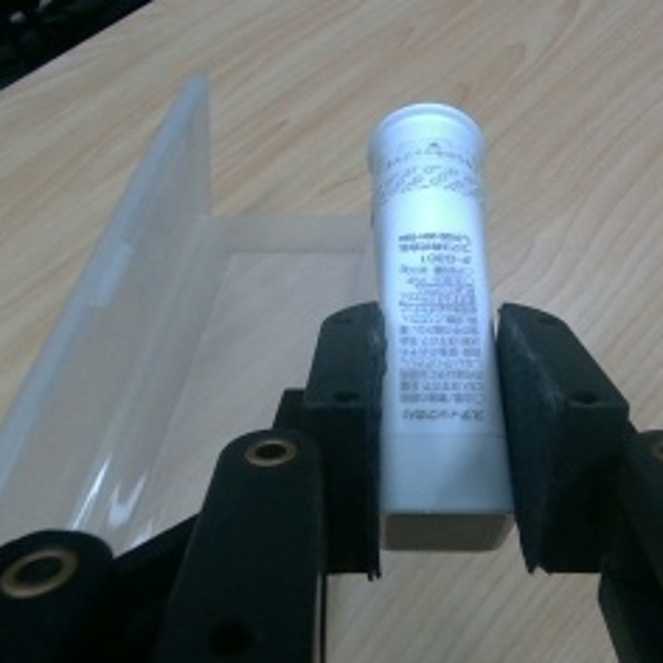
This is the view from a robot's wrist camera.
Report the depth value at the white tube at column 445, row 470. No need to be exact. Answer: In camera coordinates, the white tube at column 445, row 470 has a depth of 90 millimeters.
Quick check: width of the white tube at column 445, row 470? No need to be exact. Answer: For the white tube at column 445, row 470, the width is 18 millimeters.
